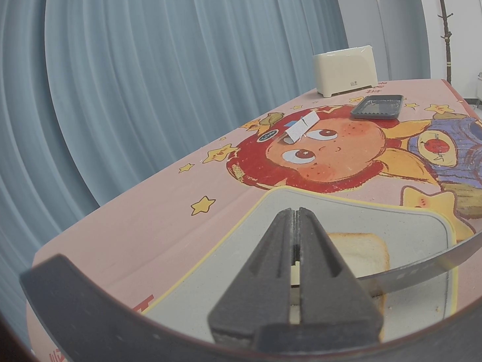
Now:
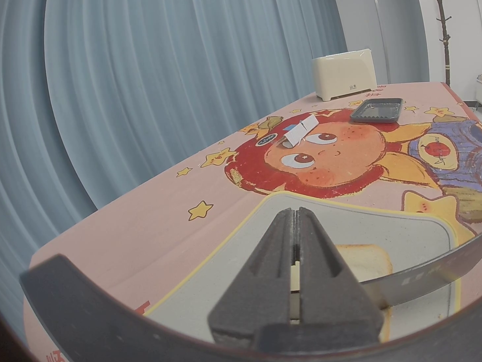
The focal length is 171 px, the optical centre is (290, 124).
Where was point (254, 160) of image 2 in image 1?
[256, 155]
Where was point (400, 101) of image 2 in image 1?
[400, 98]
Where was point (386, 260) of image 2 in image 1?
[384, 253]
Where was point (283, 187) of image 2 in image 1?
[284, 182]
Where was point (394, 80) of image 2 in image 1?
[396, 76]
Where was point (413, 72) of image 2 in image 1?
[414, 69]
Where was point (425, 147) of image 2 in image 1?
[425, 144]
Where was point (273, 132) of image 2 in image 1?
[274, 129]
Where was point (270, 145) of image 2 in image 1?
[271, 141]
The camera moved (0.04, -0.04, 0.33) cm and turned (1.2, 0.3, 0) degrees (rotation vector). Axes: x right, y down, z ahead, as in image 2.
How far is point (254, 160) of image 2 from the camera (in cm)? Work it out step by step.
Match in image 1: (256, 155)
Lens distortion: small
Corrected for the turn = (256, 155) rotated by (-1.2, -0.3, 0) degrees = (255, 159)
Shift in x = 255 - 254 = 1 px, too small to triangulate
Depth ≈ 30.9 cm
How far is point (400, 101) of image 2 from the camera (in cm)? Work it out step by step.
Match in image 1: (400, 98)
Lens distortion: too large to triangulate
Depth ≈ 39.9 cm
